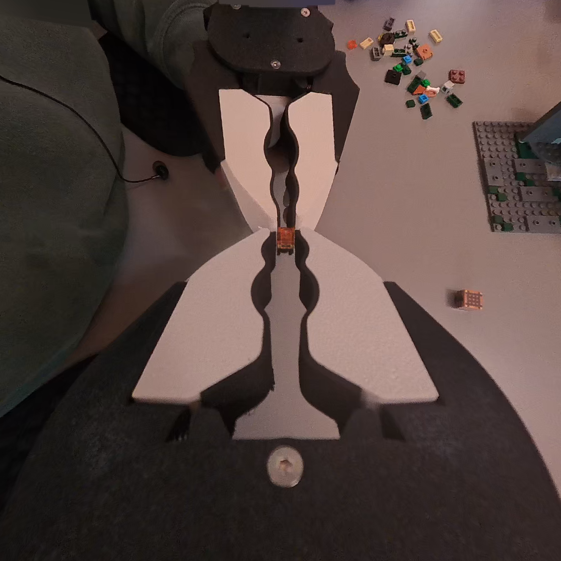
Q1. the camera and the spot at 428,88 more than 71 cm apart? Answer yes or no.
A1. No.

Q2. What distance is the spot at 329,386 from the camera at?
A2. 7.1 cm.

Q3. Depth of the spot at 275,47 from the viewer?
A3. 15.8 cm.

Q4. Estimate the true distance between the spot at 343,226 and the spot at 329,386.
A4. 24.5 cm.

